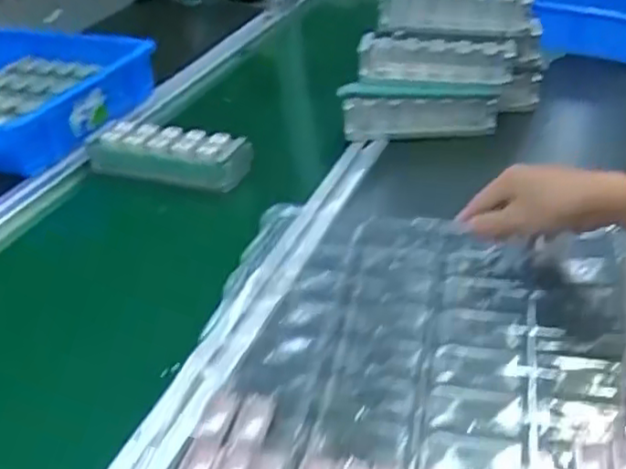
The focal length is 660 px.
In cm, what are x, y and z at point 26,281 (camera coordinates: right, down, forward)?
(-35.7, 6.0, 87.7)

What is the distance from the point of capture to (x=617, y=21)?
95.7cm

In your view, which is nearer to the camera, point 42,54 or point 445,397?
point 445,397

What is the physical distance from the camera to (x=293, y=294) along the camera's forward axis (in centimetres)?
58.3

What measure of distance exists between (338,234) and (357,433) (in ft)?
0.808

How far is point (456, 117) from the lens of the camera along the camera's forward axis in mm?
832

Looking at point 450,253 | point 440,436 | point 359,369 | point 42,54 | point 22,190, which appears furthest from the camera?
point 42,54

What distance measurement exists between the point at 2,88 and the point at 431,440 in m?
0.777

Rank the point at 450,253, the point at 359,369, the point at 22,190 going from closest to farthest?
1. the point at 359,369
2. the point at 450,253
3. the point at 22,190

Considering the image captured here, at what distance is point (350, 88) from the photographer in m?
0.829

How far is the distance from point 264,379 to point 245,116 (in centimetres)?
106.0

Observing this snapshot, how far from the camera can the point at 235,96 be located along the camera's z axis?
1.429 meters

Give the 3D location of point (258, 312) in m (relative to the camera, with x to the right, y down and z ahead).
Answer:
(-0.045, 0.065, 0.562)

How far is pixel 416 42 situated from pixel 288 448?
572 millimetres

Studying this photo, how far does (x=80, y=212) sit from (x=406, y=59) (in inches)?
17.69

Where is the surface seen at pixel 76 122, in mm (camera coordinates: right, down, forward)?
(-305, -145, 906)

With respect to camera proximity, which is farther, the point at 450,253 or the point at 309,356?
the point at 450,253

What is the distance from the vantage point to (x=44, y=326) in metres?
0.896

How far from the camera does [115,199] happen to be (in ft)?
2.809

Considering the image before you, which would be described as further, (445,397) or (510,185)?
(510,185)

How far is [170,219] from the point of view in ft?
2.763

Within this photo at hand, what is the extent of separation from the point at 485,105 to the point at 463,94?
32mm

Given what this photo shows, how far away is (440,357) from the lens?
51.7 cm
